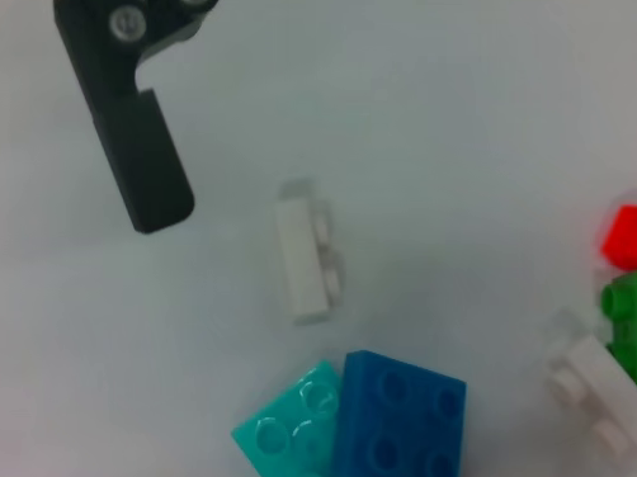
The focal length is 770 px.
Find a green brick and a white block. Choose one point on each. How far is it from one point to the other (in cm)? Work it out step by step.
Green brick: pixel (636, 302), depth ≈ 20.3 cm
White block: pixel (588, 378), depth ≈ 19.7 cm
Gap in the image plane ≈ 2.4 cm
Depth gap = 20.3 - 19.7 = 0.6 cm
Total distance = sqrt(gap in the image plane^2 + depth gap^2) = sqrt(2.4^2 + 0.6^2) = 2.5 cm
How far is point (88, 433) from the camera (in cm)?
20.4
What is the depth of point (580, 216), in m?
0.22
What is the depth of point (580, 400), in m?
0.20
